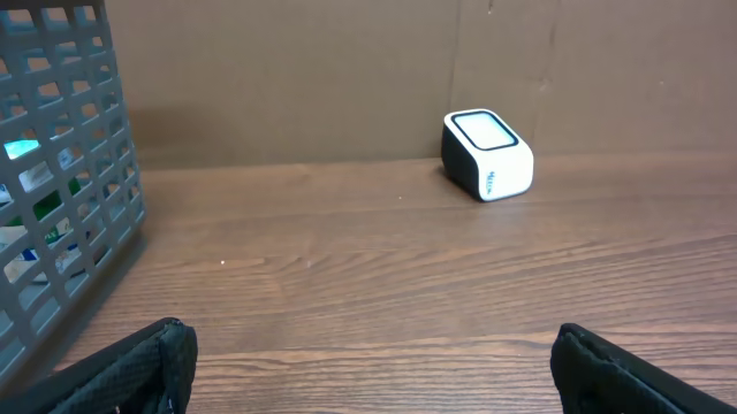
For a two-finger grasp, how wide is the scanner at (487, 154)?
12.3 cm
